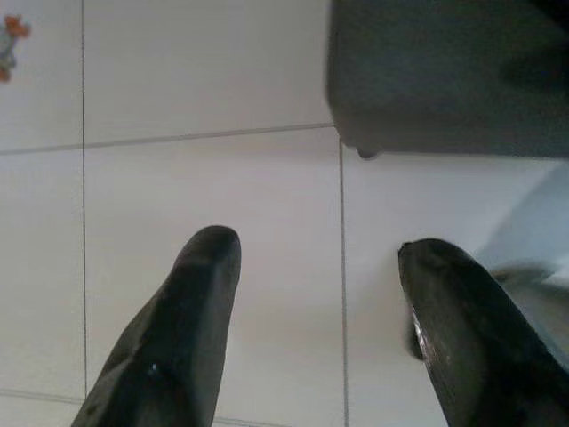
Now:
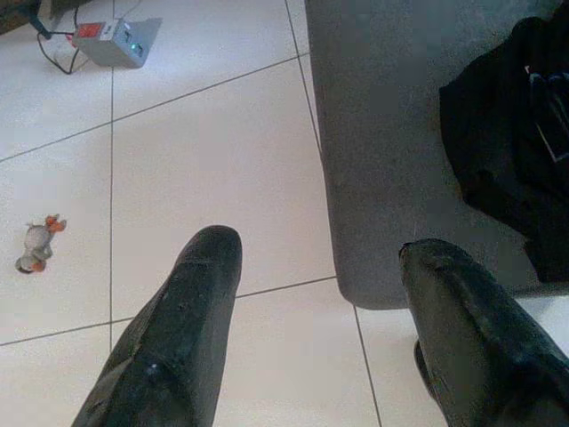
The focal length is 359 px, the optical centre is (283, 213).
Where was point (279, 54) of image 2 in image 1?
out of view
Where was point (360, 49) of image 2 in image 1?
out of view
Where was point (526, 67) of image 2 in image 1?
out of view
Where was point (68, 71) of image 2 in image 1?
out of view
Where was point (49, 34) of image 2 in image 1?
out of view
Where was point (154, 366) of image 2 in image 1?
on the gripper
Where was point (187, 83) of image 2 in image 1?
out of view
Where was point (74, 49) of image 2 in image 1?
out of view
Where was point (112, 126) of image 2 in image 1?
out of view
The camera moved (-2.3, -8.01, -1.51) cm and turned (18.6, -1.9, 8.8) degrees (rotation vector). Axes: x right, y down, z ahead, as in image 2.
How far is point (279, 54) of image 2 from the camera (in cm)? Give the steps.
Same point in image 1: out of view, so can't triangulate
Depth ≈ 96.7 cm
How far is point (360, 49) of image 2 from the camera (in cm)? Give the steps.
Same point in image 1: out of view, so can't triangulate
Depth ≈ 44.4 cm
